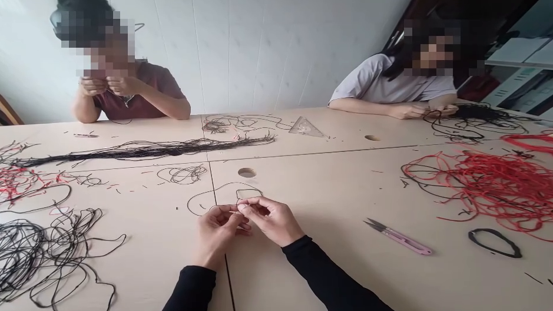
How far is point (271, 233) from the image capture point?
0.282m

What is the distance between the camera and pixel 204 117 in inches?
34.48

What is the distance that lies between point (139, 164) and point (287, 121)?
65.4 centimetres

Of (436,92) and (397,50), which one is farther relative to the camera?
(436,92)

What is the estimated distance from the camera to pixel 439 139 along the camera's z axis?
33.90 inches

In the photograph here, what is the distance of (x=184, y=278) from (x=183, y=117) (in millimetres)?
825

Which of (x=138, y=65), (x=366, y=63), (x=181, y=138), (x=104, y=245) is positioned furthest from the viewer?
(x=366, y=63)

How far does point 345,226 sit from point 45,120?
2.277m

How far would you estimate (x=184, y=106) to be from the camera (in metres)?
0.810

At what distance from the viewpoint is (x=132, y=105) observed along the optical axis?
74.7 centimetres

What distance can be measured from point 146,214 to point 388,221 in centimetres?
50.4

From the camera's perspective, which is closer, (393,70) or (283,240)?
(283,240)

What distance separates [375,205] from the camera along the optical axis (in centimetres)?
47.5

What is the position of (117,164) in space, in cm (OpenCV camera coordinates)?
(-48.2, 2.7, 46.7)

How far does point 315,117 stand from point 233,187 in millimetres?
667

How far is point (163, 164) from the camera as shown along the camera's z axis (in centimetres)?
49.6

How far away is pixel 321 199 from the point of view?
1.507ft

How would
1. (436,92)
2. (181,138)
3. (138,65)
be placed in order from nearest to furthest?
(181,138), (138,65), (436,92)

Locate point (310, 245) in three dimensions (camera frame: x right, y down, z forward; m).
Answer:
(0.051, 0.179, 0.282)

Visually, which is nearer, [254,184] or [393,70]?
[254,184]

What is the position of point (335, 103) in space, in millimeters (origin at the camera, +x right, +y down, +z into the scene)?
(263, -325, 1100)

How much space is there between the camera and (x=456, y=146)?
0.814m

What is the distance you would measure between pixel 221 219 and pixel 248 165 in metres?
0.273
